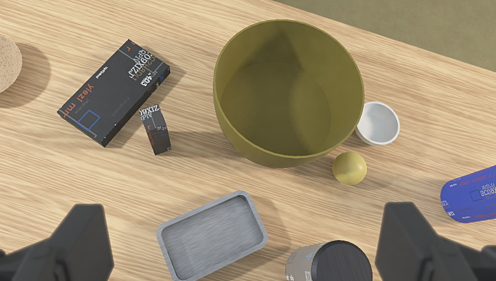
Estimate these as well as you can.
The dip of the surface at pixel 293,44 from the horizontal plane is 83 degrees.
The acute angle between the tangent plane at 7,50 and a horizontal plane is 51 degrees.
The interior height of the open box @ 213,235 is 21 millimetres.
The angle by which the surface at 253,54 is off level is 79 degrees.
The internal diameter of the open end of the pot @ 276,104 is 194 millimetres.
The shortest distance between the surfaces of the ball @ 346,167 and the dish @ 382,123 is 31 millimetres.
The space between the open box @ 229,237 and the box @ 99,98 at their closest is 137 millimetres.
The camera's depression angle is 69 degrees.
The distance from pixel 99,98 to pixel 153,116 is 124 millimetres.
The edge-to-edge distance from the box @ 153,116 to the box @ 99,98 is 37 millimetres.
